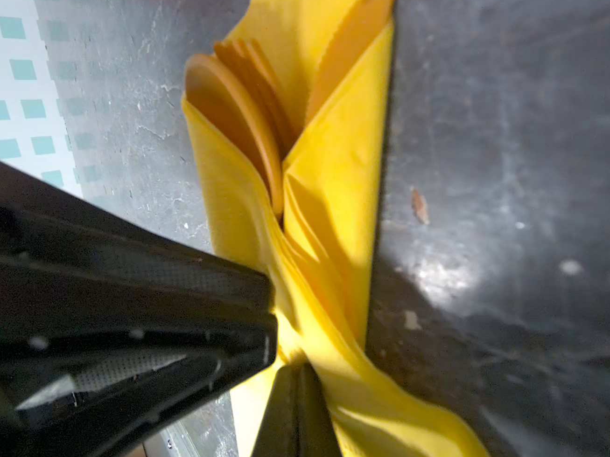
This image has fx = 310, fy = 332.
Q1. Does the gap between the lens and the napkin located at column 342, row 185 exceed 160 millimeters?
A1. No.

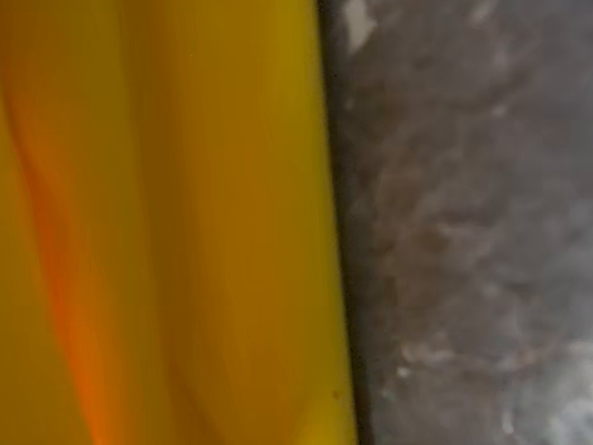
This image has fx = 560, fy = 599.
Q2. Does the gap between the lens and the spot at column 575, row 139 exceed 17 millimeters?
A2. Yes.

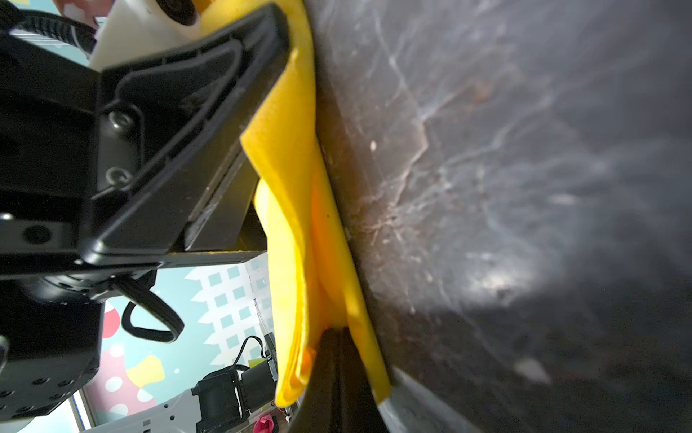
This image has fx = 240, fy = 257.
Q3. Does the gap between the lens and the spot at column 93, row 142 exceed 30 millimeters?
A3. Yes.

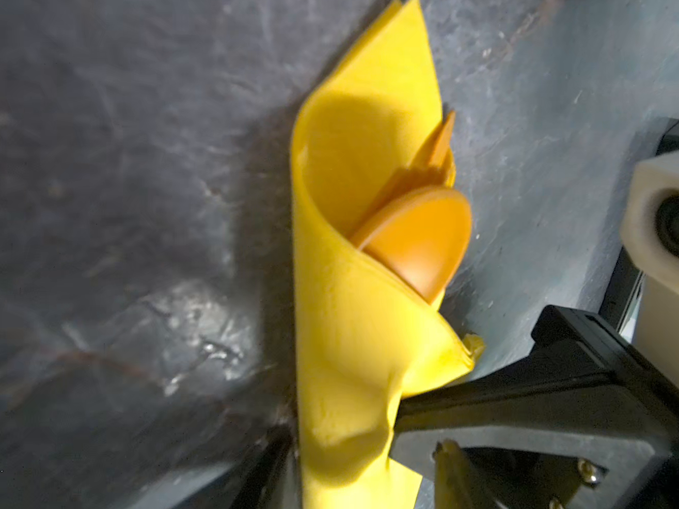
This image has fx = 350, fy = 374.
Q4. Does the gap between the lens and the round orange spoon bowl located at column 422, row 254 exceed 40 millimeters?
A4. Yes.

